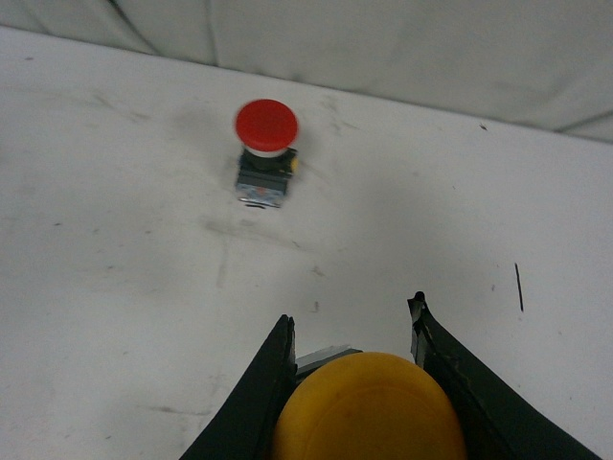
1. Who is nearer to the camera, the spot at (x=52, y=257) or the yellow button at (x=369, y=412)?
the yellow button at (x=369, y=412)
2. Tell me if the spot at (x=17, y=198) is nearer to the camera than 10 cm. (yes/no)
no
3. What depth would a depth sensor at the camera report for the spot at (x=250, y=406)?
6.8 cm
